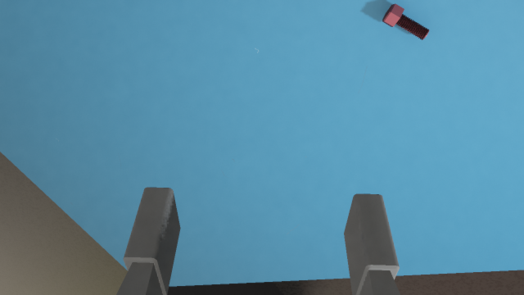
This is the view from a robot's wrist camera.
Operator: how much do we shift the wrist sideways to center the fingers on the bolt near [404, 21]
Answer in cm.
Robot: Should be 8.7 centimetres to the right.
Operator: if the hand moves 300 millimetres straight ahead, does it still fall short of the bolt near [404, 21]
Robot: no
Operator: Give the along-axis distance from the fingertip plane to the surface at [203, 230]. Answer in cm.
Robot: 24.4 centimetres more.
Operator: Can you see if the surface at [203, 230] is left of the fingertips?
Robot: yes
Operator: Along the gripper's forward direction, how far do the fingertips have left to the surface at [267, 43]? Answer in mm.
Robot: 223 millimetres in the pointing direction.
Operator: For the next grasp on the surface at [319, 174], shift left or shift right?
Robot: That's right.
